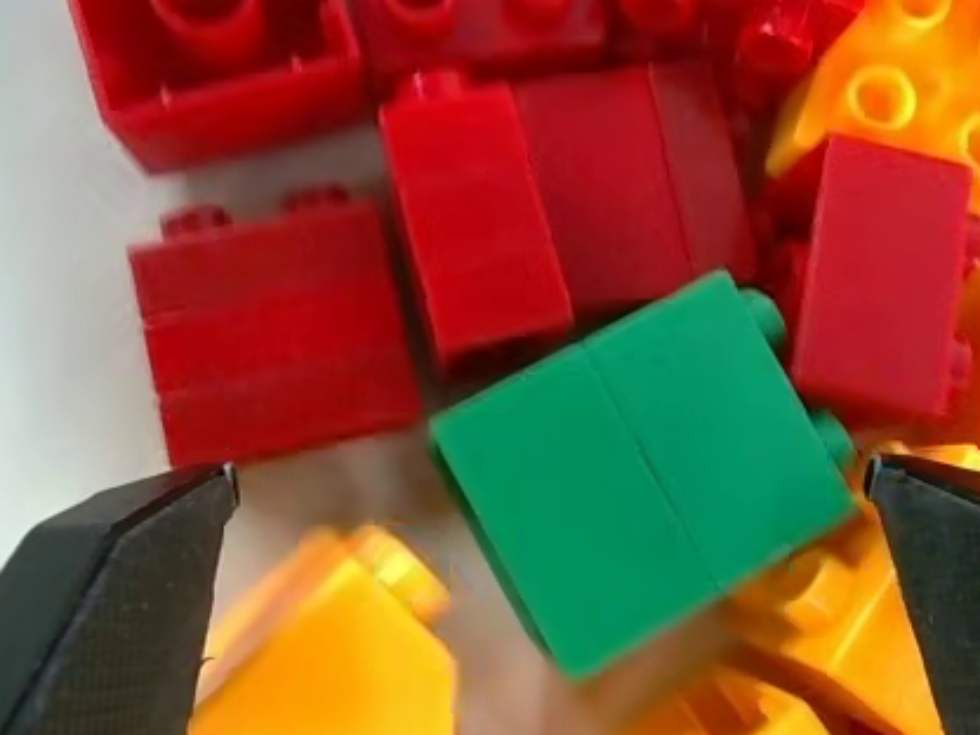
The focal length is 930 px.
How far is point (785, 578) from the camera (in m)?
0.11
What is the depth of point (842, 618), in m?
0.10
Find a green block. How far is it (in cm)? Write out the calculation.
Position in the image: (590, 552)
Edge pixels: (497, 385), (639, 640)
Size in pixels = √((639 − 497)² + (640 − 385)²) = 292 px
Actual size ≈ 3.1 cm
Depth = focal length × actual size / size in pixels = 930 × 3.1 / 292 = 9.9 cm
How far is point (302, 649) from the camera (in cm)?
9.9
